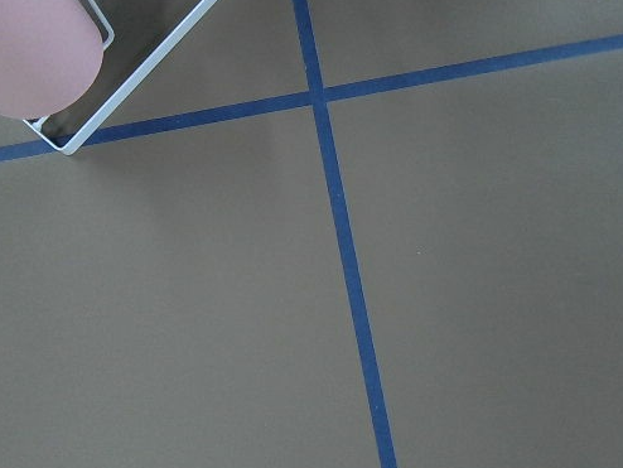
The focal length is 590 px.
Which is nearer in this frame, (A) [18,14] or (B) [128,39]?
(A) [18,14]

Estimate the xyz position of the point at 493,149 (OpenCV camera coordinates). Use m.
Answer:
(0.121, -0.056, 0.394)

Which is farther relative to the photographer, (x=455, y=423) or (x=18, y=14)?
(x=455, y=423)

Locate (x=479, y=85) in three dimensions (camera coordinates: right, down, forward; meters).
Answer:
(0.113, -0.100, 0.397)

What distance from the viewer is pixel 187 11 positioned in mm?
399

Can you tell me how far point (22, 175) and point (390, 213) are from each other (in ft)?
0.81

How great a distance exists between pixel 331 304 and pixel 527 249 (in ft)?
0.44

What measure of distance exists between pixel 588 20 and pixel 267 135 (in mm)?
231

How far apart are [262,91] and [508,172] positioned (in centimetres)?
17.3

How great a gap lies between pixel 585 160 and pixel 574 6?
107 millimetres

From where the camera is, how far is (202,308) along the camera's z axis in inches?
15.07

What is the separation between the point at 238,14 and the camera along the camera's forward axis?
40.0 centimetres

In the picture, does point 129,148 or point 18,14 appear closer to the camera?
point 18,14

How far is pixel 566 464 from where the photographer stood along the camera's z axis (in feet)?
1.23

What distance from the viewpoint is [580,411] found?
379mm

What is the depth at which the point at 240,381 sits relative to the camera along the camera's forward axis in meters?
0.38

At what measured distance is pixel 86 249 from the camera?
385 mm

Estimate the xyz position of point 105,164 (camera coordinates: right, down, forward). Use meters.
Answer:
(-0.139, -0.047, 0.390)

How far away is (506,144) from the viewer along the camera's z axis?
39.4cm

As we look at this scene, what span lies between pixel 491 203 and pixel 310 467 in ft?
0.68

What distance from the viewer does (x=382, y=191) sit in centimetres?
39.1
